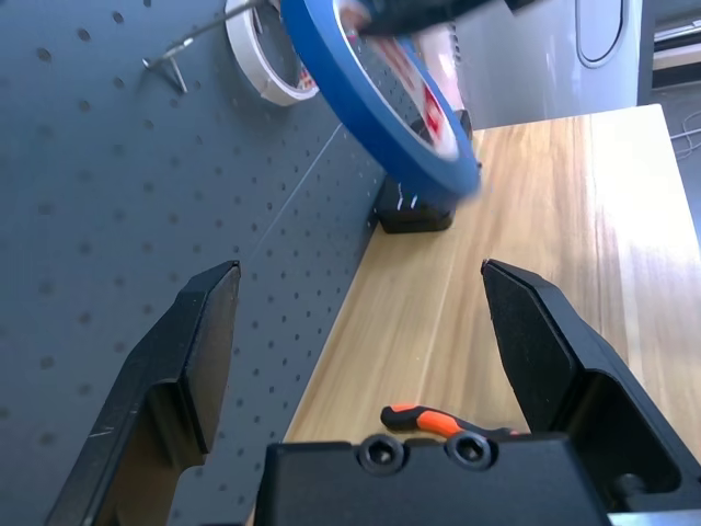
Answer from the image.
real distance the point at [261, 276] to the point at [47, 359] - 15cm
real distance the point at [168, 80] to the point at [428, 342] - 27cm
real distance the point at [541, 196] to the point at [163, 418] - 46cm
